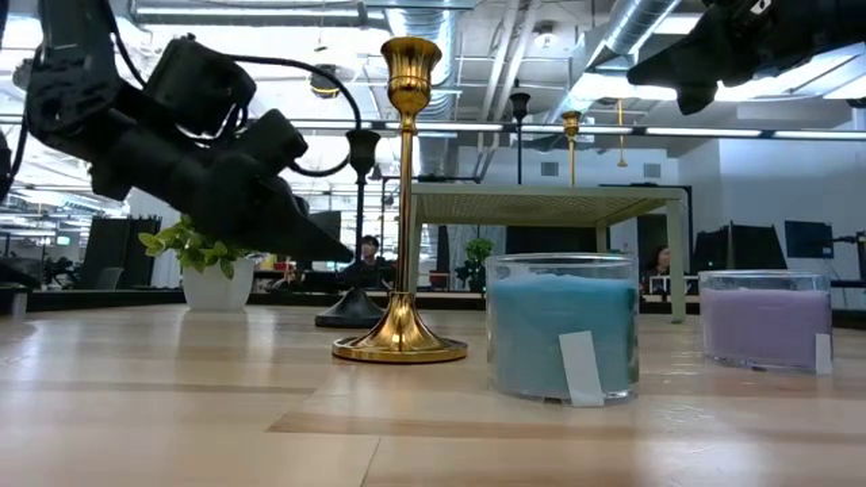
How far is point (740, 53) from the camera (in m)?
0.355
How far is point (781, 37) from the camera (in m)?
0.306
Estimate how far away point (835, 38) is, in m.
0.362
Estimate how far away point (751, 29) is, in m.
0.349
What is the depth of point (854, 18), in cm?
35.2
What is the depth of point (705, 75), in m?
0.374
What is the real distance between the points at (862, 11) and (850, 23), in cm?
1.0
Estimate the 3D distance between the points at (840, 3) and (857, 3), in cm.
1.2
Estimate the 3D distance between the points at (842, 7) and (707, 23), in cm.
9.7
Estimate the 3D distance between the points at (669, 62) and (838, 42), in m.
0.132
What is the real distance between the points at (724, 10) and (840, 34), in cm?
9.0
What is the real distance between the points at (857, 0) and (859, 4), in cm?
0.4
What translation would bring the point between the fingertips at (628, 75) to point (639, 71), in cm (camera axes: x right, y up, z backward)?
0.6, 0.1, 0.7
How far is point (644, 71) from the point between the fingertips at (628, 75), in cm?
1.4
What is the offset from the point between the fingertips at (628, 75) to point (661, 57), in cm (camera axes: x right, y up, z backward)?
2.2, 1.0, 1.5
